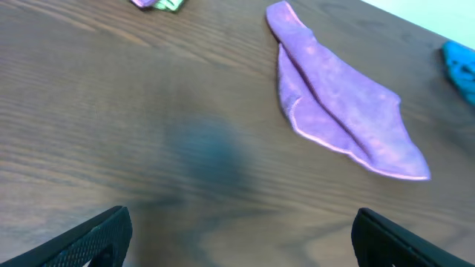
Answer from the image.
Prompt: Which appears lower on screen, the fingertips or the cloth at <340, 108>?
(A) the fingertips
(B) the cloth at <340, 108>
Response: A

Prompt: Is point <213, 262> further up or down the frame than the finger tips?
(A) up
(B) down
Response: B

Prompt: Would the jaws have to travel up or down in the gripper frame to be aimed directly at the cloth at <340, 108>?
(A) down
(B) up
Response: A

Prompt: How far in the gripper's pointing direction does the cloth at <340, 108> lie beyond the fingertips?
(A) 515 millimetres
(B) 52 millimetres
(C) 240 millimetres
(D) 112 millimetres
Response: C

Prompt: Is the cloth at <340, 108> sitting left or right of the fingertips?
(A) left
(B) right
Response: B

